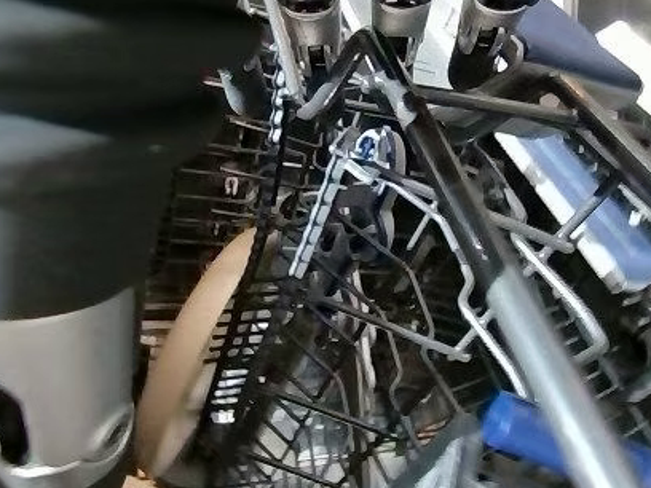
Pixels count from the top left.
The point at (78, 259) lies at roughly 6.1 cm from the camera.
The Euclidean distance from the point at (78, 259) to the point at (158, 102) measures 2.2 cm.
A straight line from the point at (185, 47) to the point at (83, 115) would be 1.2 cm long.
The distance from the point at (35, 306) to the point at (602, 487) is 7.3 cm.
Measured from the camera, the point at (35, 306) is 6.3 cm away.
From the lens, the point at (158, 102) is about 5.4 cm away.
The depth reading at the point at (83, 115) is 5.0 cm.
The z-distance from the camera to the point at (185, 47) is 5.1 cm.
